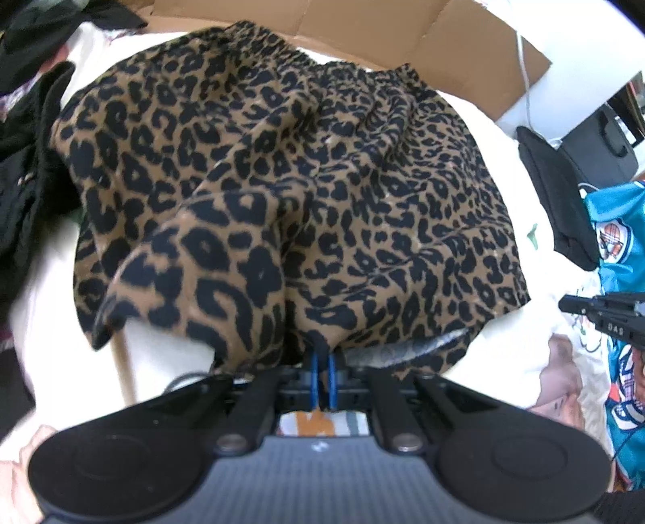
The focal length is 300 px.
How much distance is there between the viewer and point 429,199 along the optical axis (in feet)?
0.806

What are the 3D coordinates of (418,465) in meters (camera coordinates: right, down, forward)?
(0.021, 0.037, 0.050)

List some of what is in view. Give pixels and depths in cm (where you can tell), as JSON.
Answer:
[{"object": "cardboard wall", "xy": [464, 52], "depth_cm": 35.1}, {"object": "leopard-print garment", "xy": [290, 194]}]

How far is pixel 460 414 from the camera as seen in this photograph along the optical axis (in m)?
0.066

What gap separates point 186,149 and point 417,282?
193 millimetres

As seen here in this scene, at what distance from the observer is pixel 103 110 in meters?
0.135

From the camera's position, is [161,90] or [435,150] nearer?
[161,90]

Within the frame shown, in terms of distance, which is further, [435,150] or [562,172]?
[562,172]

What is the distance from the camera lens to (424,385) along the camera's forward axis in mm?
86

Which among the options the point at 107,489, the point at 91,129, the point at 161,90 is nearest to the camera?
the point at 107,489

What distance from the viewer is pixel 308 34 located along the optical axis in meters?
0.378

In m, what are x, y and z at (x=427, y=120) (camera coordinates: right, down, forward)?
(0.137, -0.204, 0.313)

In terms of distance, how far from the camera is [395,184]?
0.249 metres

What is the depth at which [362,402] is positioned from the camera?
0.096 metres

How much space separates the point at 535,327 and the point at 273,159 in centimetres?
33.1

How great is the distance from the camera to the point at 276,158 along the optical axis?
0.725ft

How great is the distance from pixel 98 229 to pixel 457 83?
22.87 inches

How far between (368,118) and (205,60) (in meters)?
0.174
